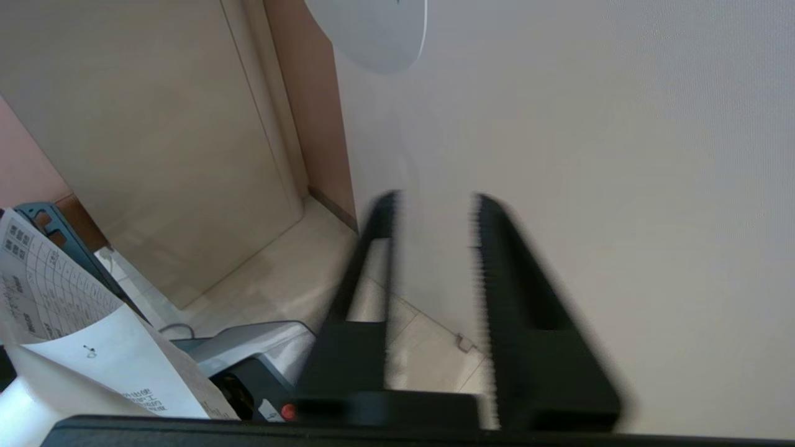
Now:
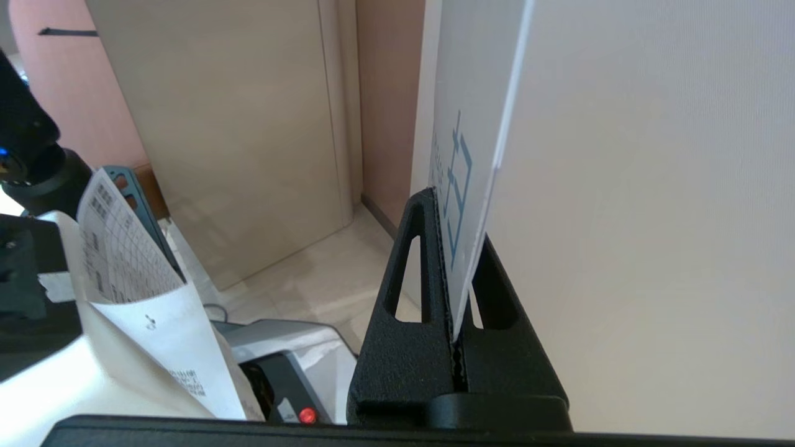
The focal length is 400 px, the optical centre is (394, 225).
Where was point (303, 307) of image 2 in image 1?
[269, 308]
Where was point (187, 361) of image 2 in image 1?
[139, 381]
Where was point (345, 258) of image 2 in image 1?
[302, 253]
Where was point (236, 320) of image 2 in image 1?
[203, 334]
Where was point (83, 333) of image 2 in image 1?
[18, 376]
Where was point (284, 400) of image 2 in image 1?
[264, 401]
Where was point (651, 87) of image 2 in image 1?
[543, 43]
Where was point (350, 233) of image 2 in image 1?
[304, 227]
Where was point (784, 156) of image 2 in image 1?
[659, 90]
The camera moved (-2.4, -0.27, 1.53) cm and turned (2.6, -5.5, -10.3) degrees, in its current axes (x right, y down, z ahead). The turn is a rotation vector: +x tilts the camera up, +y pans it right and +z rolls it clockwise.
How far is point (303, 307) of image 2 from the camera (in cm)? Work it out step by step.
Match in image 1: (269, 308)
Lens distortion: small
Corrected for the turn = (269, 308) rotated by (-2.6, 5.5, 10.3) degrees = (295, 305)
Parallax in x = 295 - 303 = -8 px, too small to triangulate
Estimated depth ≈ 101.0 cm
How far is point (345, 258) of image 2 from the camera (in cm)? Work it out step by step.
Match in image 1: (302, 253)
Lens distortion: small
Corrected for the turn = (302, 253) rotated by (-2.6, 5.5, 10.3) degrees = (336, 257)
Parallax in x = 336 - 345 = -9 px, too small to triangulate
Estimated depth ≈ 109.1 cm
